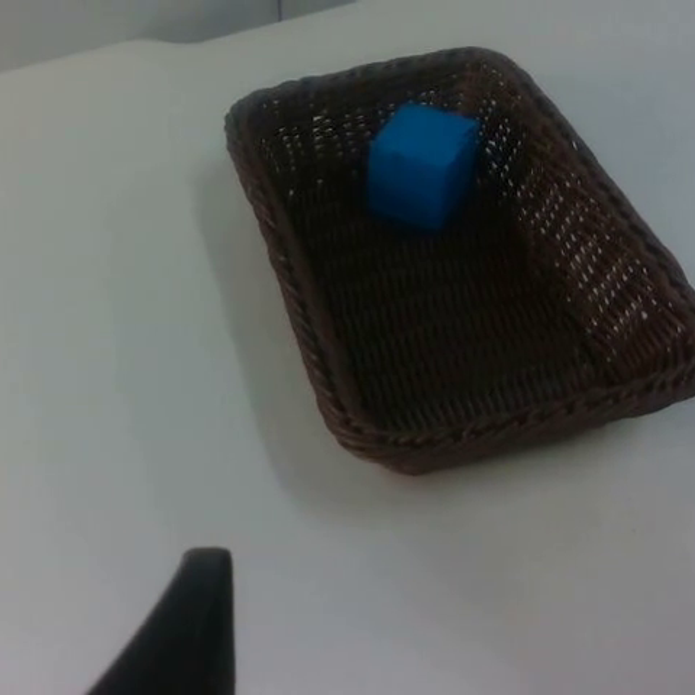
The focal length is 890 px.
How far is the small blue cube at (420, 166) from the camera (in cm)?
52.0
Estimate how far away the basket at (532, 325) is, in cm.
48.8
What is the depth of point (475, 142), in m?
0.538
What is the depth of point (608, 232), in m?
0.474
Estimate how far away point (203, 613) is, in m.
0.130
